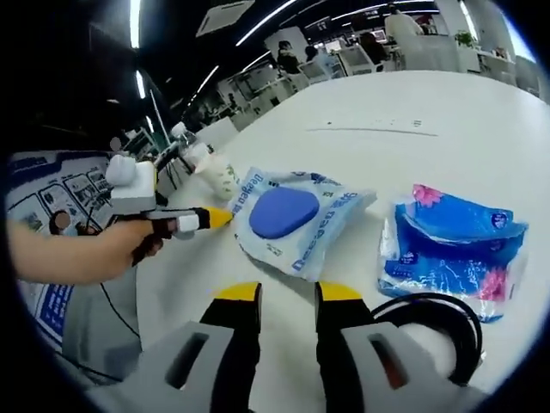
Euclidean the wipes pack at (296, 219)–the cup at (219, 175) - 190 mm
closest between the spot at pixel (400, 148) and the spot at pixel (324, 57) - the spot at pixel (400, 148)
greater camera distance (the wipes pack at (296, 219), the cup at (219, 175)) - the cup
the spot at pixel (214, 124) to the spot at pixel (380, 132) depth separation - 1705 mm
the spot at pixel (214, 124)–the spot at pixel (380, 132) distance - 2159 mm
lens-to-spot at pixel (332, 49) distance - 2279 mm
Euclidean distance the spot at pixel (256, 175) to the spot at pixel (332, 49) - 3434 mm
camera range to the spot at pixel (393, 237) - 123 mm
